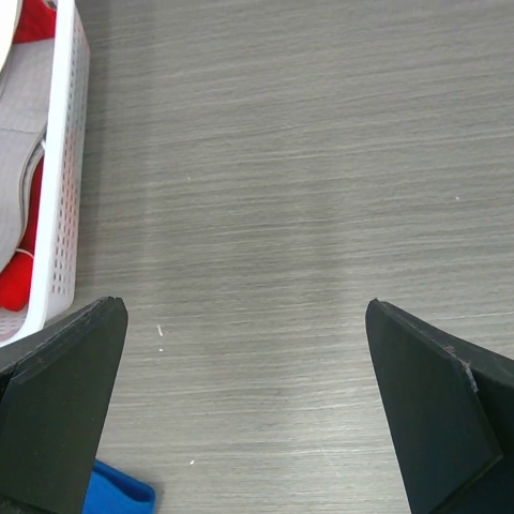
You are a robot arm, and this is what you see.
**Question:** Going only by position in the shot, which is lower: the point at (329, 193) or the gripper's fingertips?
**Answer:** the gripper's fingertips

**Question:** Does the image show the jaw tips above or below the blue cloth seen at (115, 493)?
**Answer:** above

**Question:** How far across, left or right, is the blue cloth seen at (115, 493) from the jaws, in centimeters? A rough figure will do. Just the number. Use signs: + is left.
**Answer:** +12

